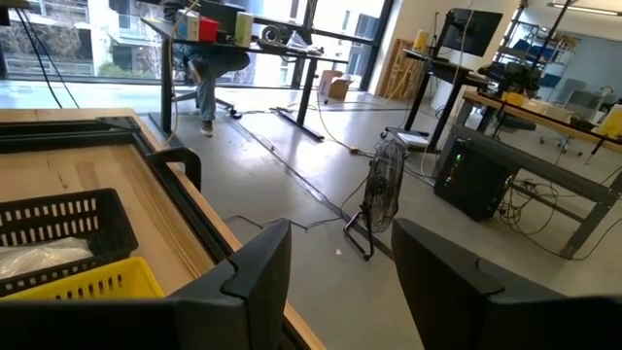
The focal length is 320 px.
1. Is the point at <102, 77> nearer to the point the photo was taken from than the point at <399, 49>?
Yep
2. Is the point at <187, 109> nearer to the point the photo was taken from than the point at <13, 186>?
Nope
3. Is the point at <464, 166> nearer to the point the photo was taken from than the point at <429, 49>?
Yep
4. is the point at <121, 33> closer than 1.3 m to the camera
Nope
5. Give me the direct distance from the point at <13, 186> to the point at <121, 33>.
3.21 m
